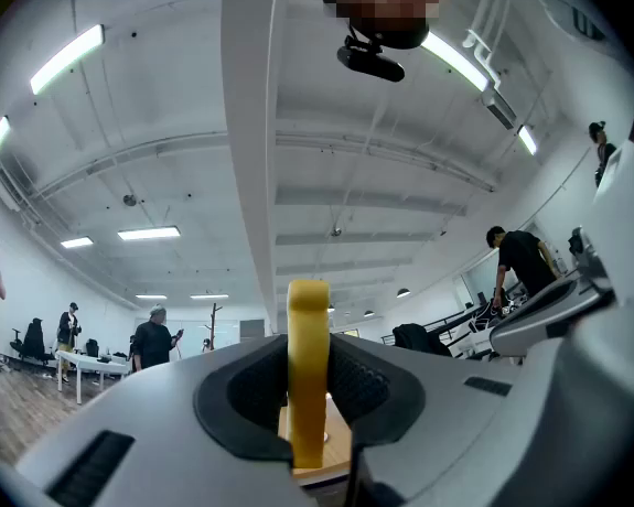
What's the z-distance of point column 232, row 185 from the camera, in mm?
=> It's about 2566 mm away.
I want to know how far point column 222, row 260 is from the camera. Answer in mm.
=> Looks like 4331 mm.
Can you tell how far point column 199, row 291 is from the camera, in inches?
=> Around 221.9 in.
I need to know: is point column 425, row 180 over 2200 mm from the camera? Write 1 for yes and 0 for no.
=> 1
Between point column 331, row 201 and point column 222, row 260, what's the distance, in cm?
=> It's about 342.7 cm.
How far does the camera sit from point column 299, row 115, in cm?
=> Roughly 167.7 cm from the viewpoint.
